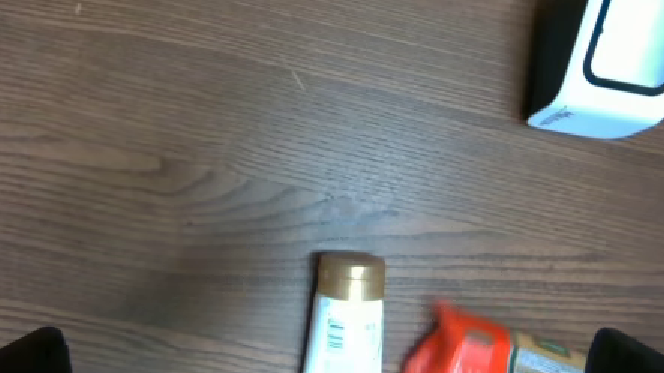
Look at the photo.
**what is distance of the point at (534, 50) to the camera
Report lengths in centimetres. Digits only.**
41.5

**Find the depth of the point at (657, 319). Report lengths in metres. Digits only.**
0.423

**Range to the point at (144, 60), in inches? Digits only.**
14.4

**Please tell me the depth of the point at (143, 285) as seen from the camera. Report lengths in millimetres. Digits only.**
358

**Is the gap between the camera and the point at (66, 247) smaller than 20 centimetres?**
No

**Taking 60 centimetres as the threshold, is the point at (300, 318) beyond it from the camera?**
No

